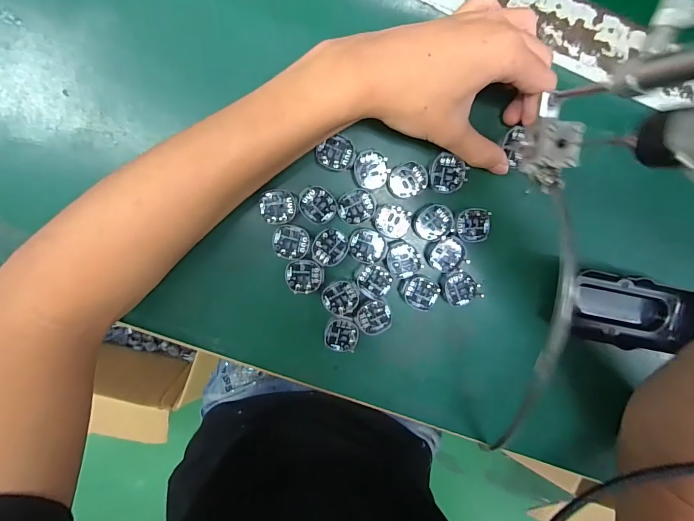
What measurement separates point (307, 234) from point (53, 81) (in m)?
0.20

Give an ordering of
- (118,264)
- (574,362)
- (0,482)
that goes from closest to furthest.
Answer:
(0,482), (118,264), (574,362)

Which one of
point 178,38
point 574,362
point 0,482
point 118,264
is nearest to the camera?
point 0,482

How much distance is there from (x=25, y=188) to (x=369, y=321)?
0.877 ft

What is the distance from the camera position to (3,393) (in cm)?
18.6

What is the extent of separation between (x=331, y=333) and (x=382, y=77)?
0.18 metres

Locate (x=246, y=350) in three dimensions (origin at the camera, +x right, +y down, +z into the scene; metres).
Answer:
(-0.078, 0.070, 0.295)

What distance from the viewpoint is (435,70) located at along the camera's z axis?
0.22 metres

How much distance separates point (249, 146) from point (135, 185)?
0.07 metres

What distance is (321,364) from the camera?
305 millimetres

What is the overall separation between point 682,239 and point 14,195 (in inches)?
19.22

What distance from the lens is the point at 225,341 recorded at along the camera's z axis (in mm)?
297

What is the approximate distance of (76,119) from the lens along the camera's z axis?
26.8 cm

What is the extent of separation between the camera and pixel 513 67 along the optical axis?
0.22 metres

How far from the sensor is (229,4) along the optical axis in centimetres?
25.8

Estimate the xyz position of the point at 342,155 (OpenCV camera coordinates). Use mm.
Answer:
(-3, -76, 274)

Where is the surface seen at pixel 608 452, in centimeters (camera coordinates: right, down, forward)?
(21.4, 15.7, 31.2)

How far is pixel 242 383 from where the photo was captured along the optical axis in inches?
19.89

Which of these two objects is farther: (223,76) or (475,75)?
(223,76)

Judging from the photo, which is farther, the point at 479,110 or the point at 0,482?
the point at 479,110

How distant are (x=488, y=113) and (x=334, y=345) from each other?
20.9 cm

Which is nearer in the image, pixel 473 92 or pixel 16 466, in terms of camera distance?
pixel 16 466

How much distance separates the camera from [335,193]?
0.28m
